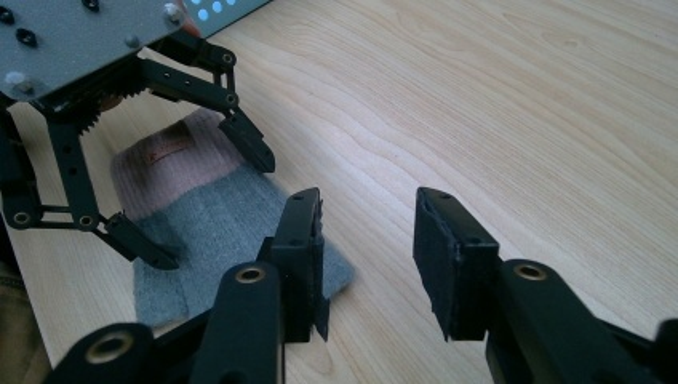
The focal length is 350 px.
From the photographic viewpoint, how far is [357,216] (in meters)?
0.222

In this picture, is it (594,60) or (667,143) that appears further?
(594,60)

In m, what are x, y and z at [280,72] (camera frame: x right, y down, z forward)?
(-0.049, -0.102, 0.297)

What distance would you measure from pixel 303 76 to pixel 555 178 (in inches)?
8.04

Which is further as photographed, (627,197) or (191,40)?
(627,197)

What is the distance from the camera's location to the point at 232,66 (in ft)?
0.650

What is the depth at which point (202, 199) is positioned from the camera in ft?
0.742

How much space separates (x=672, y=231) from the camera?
0.198m

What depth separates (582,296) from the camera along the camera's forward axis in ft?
0.608

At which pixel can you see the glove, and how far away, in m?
(216, 216), 0.220 m

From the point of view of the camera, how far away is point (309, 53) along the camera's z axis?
30.6 cm

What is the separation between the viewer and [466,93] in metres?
0.265

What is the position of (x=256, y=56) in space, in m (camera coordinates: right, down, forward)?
(-0.073, -0.121, 0.312)

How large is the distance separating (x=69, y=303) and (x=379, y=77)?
265 mm

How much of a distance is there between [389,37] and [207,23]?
16.8 cm

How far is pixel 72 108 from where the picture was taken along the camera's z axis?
0.513 feet

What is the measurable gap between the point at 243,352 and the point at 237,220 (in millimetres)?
176

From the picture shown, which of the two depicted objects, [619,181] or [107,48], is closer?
[107,48]
